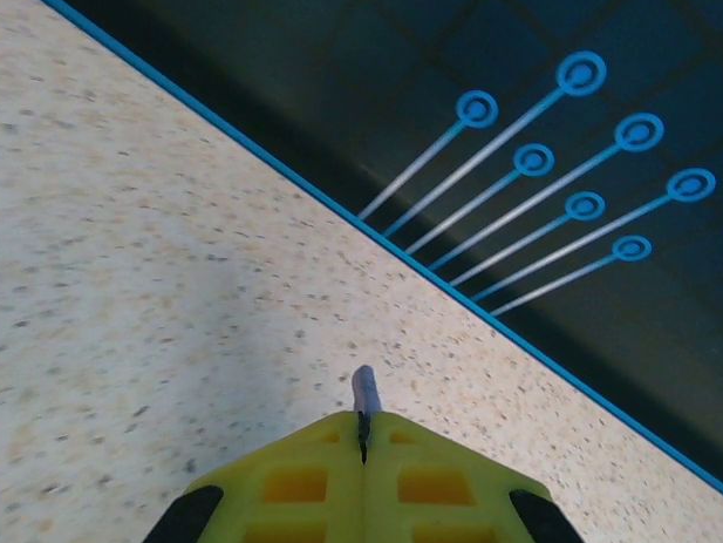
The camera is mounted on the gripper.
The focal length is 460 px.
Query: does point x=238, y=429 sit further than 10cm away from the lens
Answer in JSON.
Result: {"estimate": true}
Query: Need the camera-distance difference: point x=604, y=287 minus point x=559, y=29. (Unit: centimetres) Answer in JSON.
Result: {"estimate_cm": 8.9}
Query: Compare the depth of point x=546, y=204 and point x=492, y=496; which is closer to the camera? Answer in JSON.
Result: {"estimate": "point x=492, y=496"}
